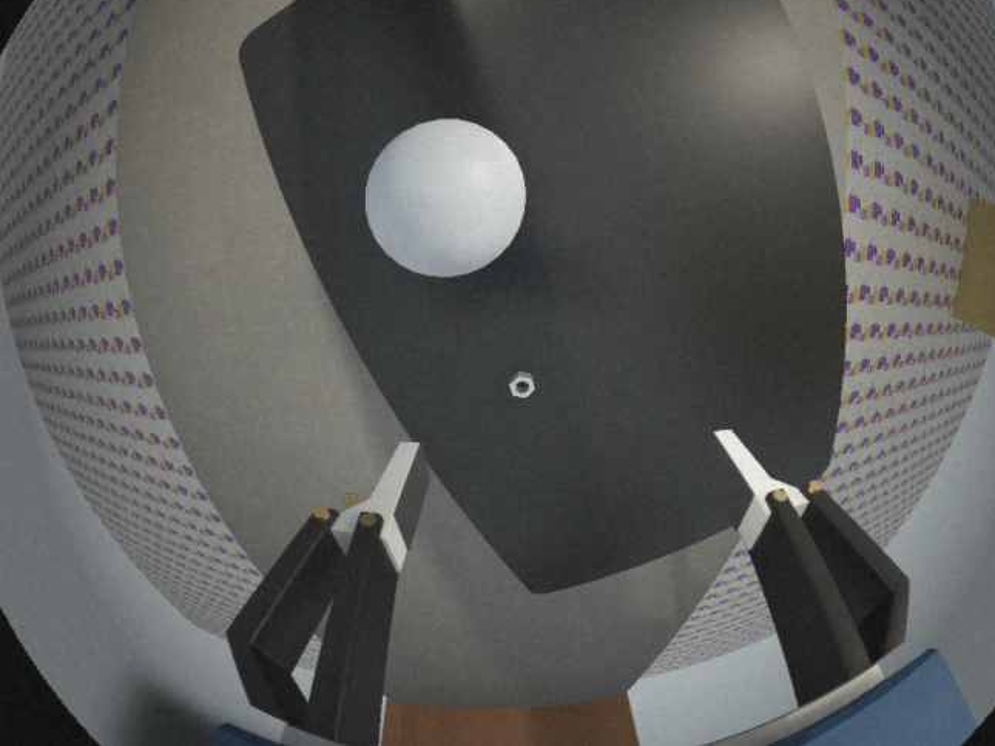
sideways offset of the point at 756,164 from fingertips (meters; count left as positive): -0.121
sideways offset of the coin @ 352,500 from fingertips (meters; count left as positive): 0.151
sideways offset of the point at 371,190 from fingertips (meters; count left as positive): 0.073
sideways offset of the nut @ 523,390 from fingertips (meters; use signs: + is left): 0.018
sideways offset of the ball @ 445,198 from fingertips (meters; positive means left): 0.043
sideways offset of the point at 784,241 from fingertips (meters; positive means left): -0.149
